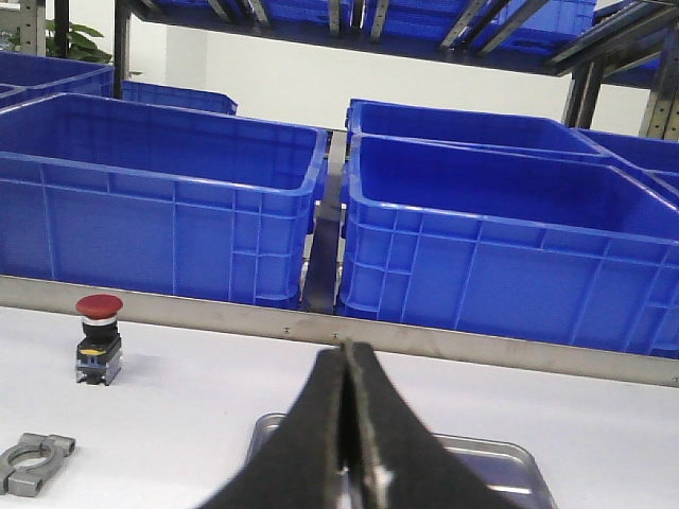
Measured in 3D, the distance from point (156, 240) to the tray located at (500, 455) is 40.6 centimetres.
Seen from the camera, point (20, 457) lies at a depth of 37.6 centimetres.
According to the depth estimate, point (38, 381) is 47.4 centimetres from the camera.
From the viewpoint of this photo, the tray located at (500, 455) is 44.6 centimetres away.
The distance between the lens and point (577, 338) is 60.4 centimetres.
